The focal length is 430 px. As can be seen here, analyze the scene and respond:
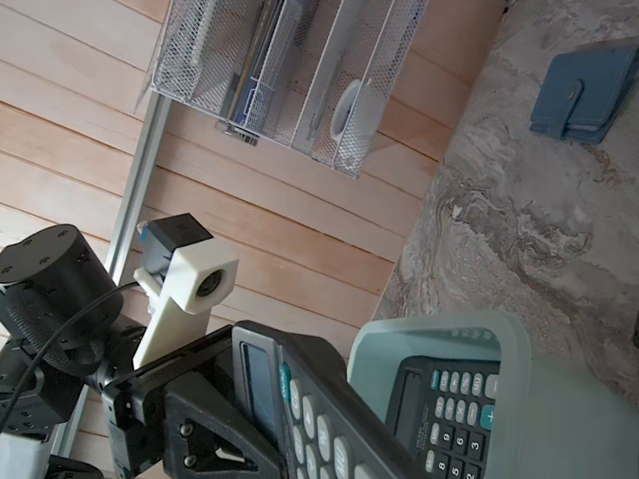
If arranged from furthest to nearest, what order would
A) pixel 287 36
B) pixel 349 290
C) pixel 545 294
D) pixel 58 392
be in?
pixel 349 290
pixel 287 36
pixel 545 294
pixel 58 392

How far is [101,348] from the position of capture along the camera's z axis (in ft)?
0.936

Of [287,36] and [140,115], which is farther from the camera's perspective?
[140,115]

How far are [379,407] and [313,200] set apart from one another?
15.88 inches

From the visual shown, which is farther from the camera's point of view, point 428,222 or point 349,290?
point 349,290

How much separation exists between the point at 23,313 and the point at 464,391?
318 mm

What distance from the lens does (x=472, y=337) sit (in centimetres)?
30.5

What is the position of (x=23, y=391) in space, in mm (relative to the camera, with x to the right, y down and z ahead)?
(-215, 104, 301)

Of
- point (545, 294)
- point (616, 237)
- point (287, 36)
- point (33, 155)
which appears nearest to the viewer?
point (616, 237)

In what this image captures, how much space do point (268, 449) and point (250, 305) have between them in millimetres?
589

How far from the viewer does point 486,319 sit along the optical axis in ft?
0.886

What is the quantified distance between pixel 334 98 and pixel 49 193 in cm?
45.5

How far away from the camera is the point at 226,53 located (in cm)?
61.1

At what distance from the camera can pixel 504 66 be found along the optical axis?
2.054 ft

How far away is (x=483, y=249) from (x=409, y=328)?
23.3 cm

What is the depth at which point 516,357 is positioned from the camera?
0.784ft

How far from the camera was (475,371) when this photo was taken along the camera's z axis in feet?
1.108

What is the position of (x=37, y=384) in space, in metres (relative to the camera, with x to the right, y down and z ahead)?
(-0.201, 0.097, 0.296)

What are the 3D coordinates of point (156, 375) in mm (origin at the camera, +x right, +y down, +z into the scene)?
(-89, 69, 228)

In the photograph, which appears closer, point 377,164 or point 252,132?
point 252,132

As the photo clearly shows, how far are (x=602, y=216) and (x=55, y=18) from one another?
2.344 ft

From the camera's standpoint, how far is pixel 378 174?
2.486 feet

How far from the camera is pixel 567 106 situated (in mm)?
458
